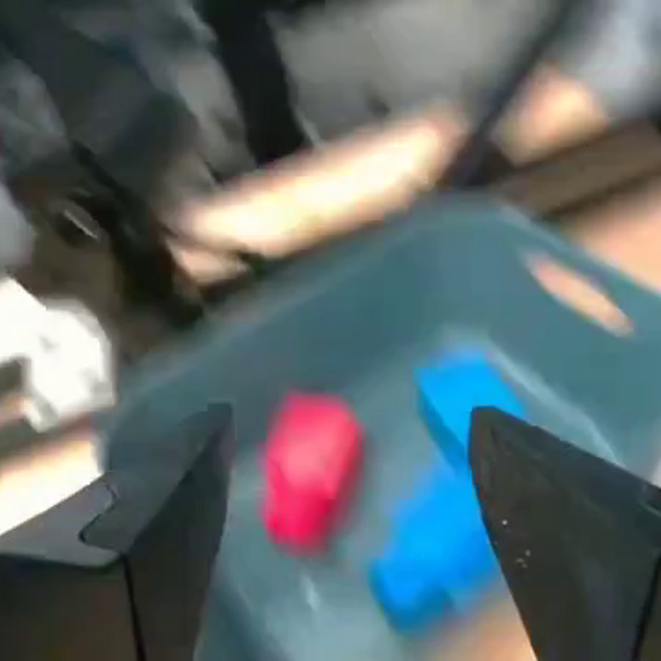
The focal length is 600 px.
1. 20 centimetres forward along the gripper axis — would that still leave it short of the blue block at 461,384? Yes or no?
No.
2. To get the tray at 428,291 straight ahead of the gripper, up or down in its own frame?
Down.
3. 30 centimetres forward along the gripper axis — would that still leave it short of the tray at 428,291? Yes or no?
No.
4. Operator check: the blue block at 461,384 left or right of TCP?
Right.
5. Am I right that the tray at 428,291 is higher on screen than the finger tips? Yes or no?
Yes.
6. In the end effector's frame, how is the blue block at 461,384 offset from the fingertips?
Right: 5.8 centimetres, down: 5.1 centimetres, forward: 13.6 centimetres.
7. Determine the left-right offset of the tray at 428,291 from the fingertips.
Right: 5.2 centimetres.
